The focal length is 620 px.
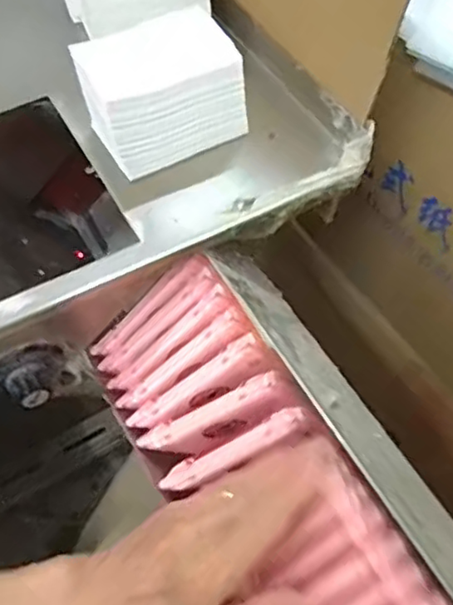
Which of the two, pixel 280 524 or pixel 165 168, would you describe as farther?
pixel 165 168

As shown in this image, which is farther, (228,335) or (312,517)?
(228,335)

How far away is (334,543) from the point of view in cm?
36.6

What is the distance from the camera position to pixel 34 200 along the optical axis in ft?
1.850

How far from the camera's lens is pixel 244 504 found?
0.357 metres

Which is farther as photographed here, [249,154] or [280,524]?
[249,154]

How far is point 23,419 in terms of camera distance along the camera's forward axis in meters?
0.824

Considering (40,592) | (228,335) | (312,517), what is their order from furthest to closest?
(228,335) → (312,517) → (40,592)

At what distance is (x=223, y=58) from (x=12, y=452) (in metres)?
0.648

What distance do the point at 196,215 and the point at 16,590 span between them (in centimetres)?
25.3

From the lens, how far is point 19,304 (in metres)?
0.389

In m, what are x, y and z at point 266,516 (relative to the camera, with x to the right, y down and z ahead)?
(0.021, 0.115, 0.344)

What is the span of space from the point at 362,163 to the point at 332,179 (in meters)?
0.025

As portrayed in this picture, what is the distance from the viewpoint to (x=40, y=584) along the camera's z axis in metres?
0.333

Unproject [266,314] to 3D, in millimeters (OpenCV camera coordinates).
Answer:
(27, 8, 432)

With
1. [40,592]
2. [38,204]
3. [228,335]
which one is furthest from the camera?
[38,204]

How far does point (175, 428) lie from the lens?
437mm

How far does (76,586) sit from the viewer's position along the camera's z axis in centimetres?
33.7

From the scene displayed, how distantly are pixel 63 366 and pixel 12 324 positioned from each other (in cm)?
10.2

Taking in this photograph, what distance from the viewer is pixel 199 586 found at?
320 mm

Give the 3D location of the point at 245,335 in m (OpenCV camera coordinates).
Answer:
(0.013, 0.022, 0.416)

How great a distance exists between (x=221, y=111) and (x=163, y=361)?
0.605 feet

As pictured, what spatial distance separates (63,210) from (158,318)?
0.672 feet
